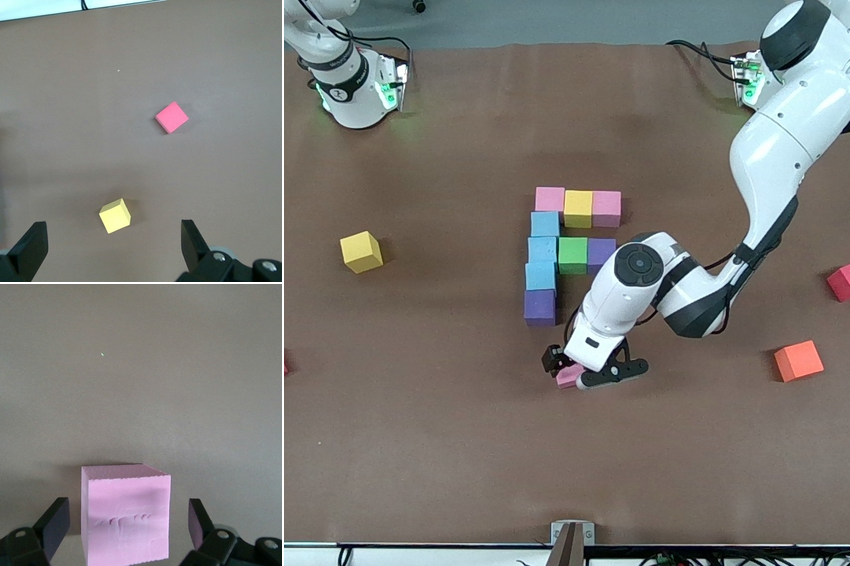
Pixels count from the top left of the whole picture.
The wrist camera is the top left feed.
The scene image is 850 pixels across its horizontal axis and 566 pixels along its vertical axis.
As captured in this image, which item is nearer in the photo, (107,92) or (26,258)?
(26,258)

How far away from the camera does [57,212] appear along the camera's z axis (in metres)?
0.66

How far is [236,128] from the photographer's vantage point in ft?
2.07

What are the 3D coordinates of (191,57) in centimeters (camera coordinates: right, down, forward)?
(13.7, -23.0, 63.0)

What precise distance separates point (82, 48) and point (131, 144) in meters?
0.31

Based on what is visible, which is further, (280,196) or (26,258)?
(280,196)

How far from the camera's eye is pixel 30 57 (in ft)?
2.11

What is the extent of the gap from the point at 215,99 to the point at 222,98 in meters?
0.02

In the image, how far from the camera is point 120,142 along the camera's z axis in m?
0.64

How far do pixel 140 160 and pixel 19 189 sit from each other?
372 millimetres

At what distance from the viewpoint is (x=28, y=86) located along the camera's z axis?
64.5 cm

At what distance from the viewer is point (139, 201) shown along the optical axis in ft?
2.12

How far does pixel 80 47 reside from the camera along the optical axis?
2.090 feet

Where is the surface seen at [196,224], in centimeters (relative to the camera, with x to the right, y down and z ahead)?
(15.7, 23.5, 64.4)

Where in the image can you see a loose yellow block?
[116,214]

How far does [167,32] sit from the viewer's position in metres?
0.63

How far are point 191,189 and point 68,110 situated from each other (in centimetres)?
41.2
